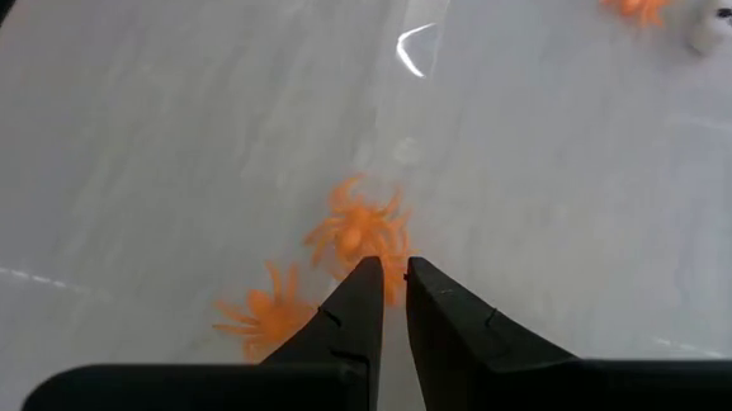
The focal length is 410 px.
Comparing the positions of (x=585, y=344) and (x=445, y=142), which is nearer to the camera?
(x=585, y=344)

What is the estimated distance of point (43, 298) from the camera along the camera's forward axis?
4.80 inches

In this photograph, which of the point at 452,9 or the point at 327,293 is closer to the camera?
the point at 327,293

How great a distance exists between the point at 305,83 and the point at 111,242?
8.2 centimetres

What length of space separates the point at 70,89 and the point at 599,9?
0.648 feet

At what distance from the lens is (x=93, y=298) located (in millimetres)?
122

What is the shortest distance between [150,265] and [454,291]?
9.3 centimetres

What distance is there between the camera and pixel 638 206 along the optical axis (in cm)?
12.8

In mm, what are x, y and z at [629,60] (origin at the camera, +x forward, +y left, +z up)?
(147, -94, 52)

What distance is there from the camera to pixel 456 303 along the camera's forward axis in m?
0.078

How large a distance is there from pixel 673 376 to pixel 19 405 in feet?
0.494

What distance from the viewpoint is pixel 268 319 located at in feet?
0.385

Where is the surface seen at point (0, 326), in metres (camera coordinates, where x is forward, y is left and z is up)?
(0.120, 0.109, -0.036)

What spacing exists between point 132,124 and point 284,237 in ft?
0.228

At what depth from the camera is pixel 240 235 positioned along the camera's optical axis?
12.7cm

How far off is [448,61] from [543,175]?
5.3cm

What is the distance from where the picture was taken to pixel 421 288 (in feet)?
0.288

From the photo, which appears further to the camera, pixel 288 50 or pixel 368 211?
pixel 288 50

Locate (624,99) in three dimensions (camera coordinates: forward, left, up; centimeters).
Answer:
(14.2, -8.9, 3.6)

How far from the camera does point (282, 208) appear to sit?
13.0 centimetres

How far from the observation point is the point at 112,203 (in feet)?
0.433
